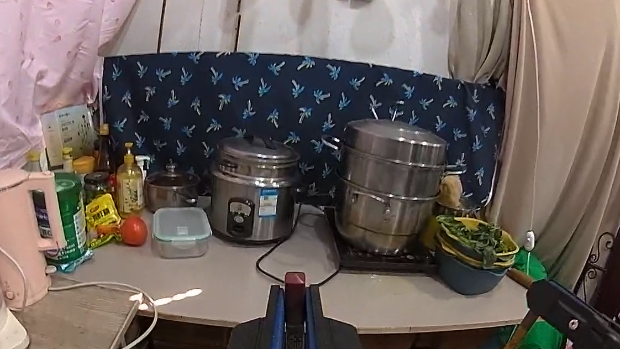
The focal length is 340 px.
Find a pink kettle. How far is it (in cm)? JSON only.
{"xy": [15, 217], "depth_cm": 45.2}
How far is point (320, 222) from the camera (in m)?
1.130
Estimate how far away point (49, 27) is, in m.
0.634
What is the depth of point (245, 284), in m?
0.751
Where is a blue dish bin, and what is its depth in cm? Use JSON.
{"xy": [466, 280], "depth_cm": 76.7}
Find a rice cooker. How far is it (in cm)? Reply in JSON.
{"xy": [255, 172], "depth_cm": 85.5}
